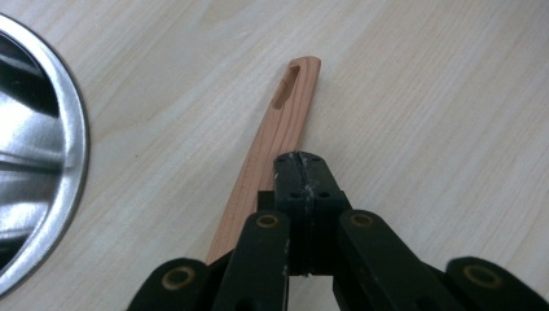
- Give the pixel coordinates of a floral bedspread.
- I can't find the floral bedspread in this picture.
- Which is closer: pixel (x=421, y=73), pixel (x=343, y=209)?
- Pixel (x=343, y=209) is nearer the lens.
- Point to the flat wooden handle, then give the depth in millimetres.
- (x=285, y=109), 113 millimeters
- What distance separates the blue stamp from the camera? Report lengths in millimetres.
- No blue stamp in view, so I can't say.
- distance from camera to pixel (x=255, y=48)? Report lengths in millimetres.
- Approximately 138 millimeters.
